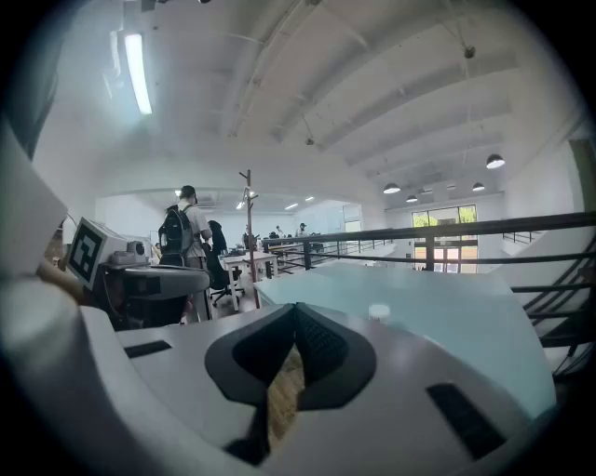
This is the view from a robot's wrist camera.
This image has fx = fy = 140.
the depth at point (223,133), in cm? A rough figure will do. The depth is 265 centimetres.
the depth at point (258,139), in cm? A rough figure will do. Around 325 centimetres.
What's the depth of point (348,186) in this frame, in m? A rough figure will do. Its depth is about 5.24 metres.
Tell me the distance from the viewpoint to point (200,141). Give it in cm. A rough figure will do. Looks like 257 centimetres.
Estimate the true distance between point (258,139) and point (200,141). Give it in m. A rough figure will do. I get 1.46 metres.
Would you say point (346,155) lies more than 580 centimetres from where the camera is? No.
